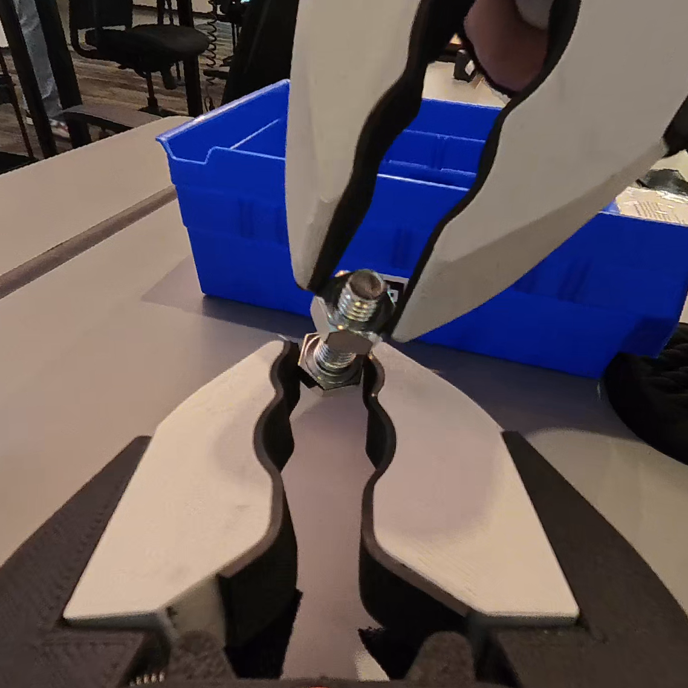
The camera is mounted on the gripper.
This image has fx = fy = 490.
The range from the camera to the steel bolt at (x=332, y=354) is 4.4 in.
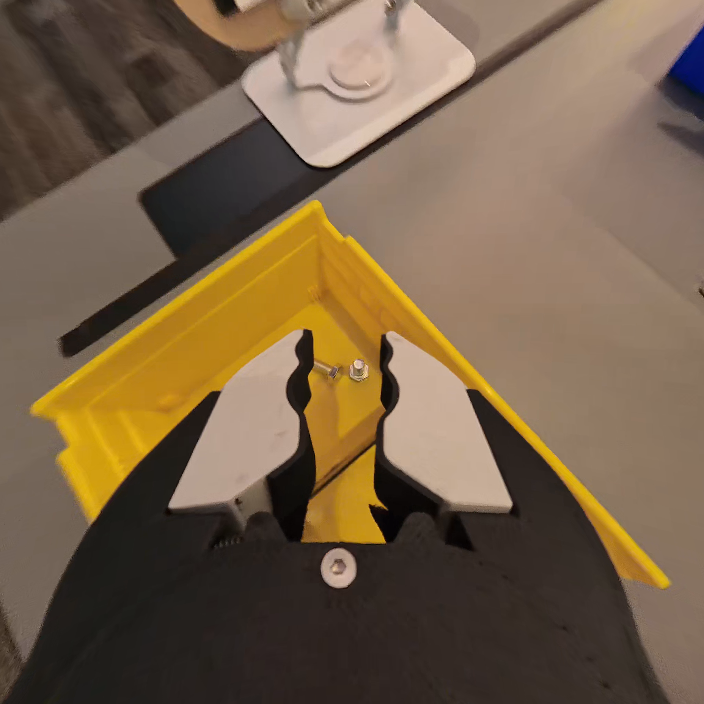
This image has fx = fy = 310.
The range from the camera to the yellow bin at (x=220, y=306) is 8.4 in.
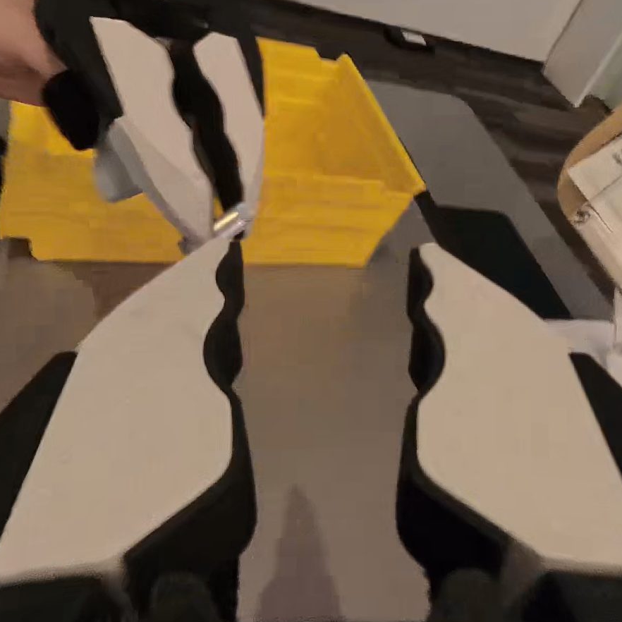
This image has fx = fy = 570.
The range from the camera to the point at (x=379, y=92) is 29.8 in.
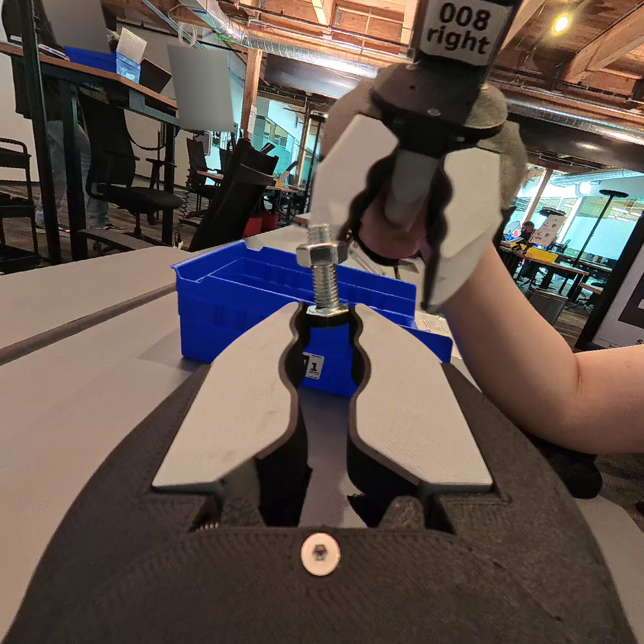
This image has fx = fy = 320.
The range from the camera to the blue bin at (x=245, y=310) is 12.7 in.
